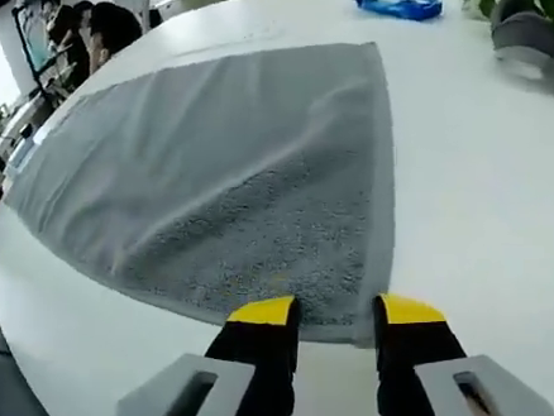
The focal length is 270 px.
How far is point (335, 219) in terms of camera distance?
0.155 m

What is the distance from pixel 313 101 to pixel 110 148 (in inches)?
9.88

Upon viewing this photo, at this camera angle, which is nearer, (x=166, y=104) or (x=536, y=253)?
(x=536, y=253)

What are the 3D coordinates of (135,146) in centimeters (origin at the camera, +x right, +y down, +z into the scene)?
(-16.1, -6.3, 26.5)

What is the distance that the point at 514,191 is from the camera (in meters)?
0.127

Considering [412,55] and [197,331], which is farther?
[412,55]

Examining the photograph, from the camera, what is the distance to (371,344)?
11.1 centimetres

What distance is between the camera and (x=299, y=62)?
0.288 meters

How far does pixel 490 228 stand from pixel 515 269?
3.1 centimetres

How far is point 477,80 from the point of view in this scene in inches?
7.95

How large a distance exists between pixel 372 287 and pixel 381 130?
12.3 centimetres

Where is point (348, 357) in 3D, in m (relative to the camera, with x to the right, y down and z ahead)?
(0.030, 0.072, 0.111)

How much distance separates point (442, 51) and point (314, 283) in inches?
12.81

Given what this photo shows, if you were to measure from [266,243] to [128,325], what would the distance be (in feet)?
0.367

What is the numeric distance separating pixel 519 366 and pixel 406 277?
8.5cm

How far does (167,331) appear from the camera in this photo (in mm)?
139

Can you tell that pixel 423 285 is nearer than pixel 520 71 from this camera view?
Yes

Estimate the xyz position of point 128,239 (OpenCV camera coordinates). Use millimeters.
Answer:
(-117, 27, 186)

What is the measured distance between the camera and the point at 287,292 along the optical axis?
0.451 ft

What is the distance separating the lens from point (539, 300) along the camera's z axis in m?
0.087

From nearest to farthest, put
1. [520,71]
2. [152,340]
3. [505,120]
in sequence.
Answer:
1. [152,340]
2. [505,120]
3. [520,71]

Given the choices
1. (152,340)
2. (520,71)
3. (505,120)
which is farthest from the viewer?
(520,71)

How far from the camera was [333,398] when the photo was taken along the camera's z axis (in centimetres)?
10.0
